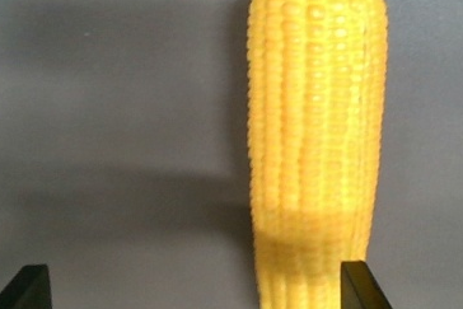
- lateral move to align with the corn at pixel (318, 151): Right: 1.6 inches.
